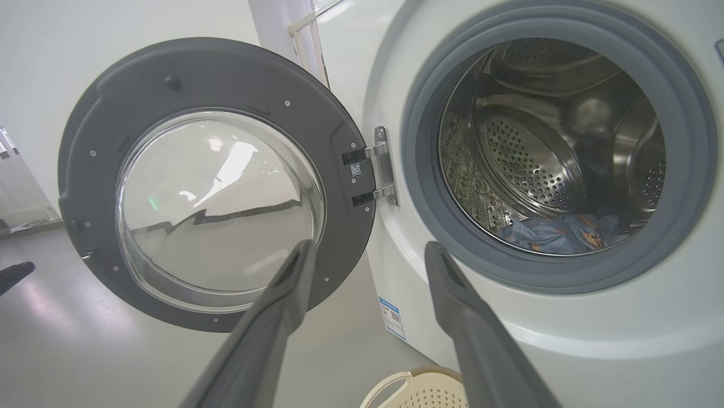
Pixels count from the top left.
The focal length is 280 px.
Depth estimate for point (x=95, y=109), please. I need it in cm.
32.4 cm.
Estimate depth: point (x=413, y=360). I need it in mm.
Maybe 600 mm.
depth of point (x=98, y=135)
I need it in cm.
That's 33.0 cm.
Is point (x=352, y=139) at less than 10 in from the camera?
nope
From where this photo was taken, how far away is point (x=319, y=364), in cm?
Around 63.6 cm.
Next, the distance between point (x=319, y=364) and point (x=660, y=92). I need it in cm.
71.1 cm or so.
